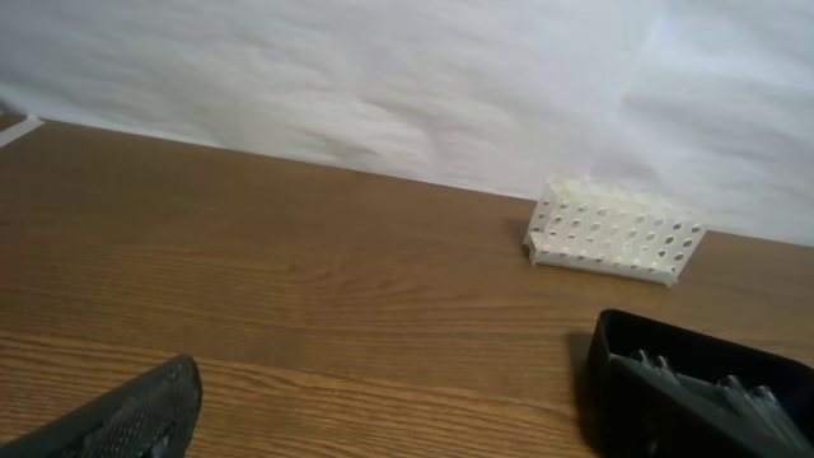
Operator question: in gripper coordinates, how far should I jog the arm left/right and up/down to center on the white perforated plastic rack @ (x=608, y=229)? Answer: 21.4 centimetres right, 13.3 centimetres down
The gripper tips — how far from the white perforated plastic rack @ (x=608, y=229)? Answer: ~43.8 centimetres
